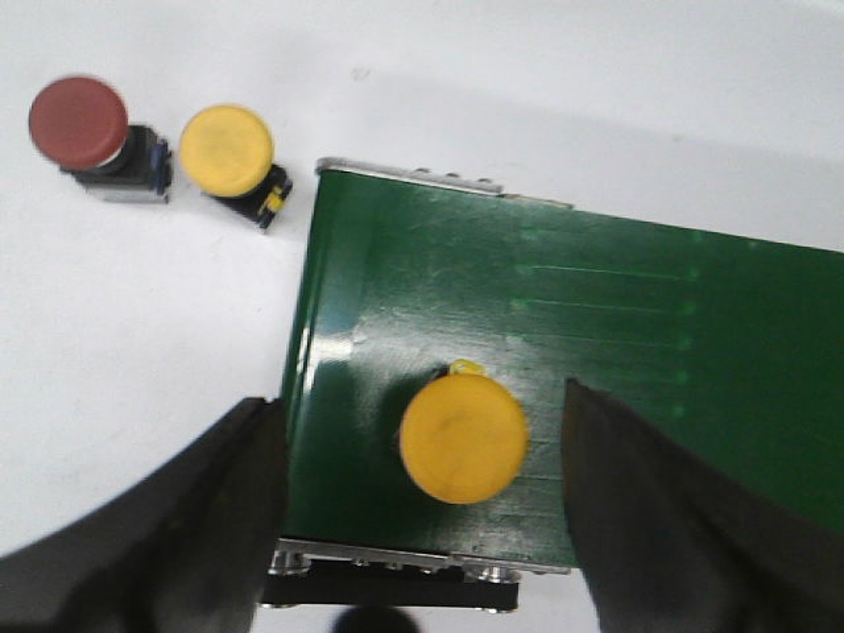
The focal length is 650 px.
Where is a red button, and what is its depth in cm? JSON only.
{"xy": [77, 115], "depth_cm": 26.3}
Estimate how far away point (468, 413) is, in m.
0.208
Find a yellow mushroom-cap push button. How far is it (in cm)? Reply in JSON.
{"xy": [227, 141], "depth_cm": 26.6}
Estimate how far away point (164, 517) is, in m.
0.076
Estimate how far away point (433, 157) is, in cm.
35.0
